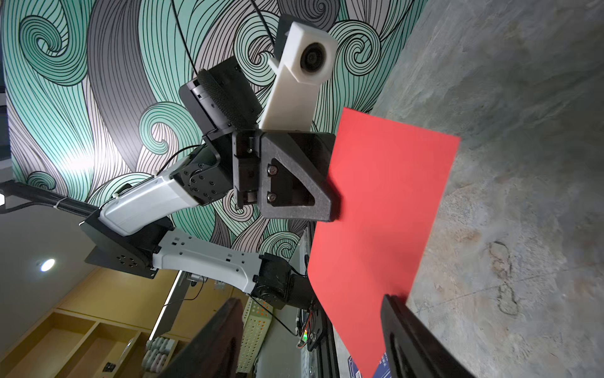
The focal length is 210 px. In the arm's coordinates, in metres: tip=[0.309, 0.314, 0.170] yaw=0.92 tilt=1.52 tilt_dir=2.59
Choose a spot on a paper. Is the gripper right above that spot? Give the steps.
Paper: pixel (383, 213)
Going straight down, the gripper lands at: (374, 326)
Error right in the image ~ 0.042 m
Error up in the image ~ 0.026 m
Image right, in the arm's axes = (cos(yaw), sin(yaw)) = (cos(0.92), sin(0.92)) = (0.606, 0.796)
Image up, in the arm's axes = (-sin(yaw), cos(yaw)) = (-0.796, 0.606)
Move = error right * image right + error up * image up = 0.042 * (0.606, 0.796) + 0.026 * (-0.796, 0.606) = (0.005, 0.049) m
Target = tip + move = (0.309, 0.314) + (0.005, 0.049) = (0.314, 0.363) m
Length of the move = sqrt(0.005**2 + 0.049**2) = 0.049 m
Lined up (within 0.02 m)? 0.049 >= 0.02, so no
